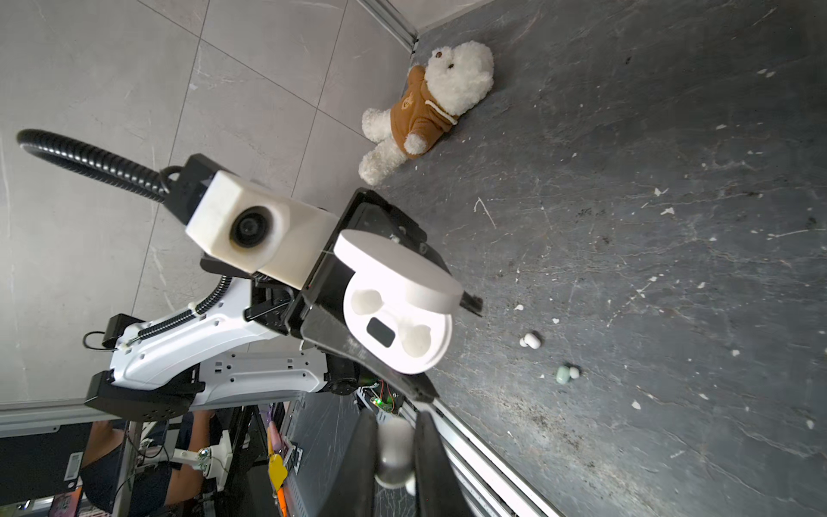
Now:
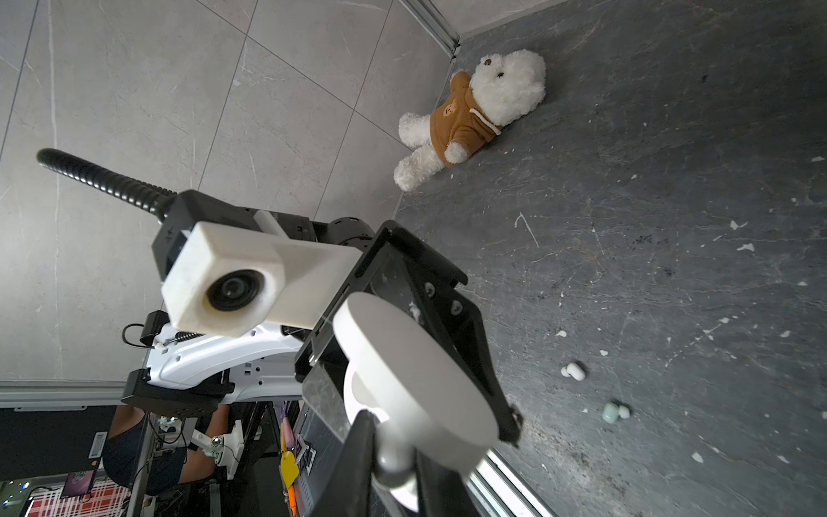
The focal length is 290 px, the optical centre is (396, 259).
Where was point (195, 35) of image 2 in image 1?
[145, 40]
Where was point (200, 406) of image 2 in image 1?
[171, 407]
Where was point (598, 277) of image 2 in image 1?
[548, 251]
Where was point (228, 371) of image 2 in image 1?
[197, 369]
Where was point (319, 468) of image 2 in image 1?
[306, 466]
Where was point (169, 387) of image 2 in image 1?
[136, 387]
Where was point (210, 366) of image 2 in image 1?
[178, 362]
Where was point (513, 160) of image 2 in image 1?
[470, 148]
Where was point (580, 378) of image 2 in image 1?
[536, 346]
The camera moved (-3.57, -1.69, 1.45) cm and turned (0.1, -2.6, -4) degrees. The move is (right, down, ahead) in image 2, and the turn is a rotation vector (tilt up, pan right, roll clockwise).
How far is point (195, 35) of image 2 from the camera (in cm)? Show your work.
Match in image 1: (145, 40)
Lens distortion: small, but non-square pixels can throw off triangulation
Estimated depth ~ 52.9 cm
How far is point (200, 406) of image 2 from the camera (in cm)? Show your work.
Match in image 1: (171, 407)
Lens distortion: small, but non-square pixels can throw off triangulation
Estimated depth ~ 38.9 cm
